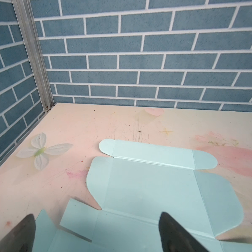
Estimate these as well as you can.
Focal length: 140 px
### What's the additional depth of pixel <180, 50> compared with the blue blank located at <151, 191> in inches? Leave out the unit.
8

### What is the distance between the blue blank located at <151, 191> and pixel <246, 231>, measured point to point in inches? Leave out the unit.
5

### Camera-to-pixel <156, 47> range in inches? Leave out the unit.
17

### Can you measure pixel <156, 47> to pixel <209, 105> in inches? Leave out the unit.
9

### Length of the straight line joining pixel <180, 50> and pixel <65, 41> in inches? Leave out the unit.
13

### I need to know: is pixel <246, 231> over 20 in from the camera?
No

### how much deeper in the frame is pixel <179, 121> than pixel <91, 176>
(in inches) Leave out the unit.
7

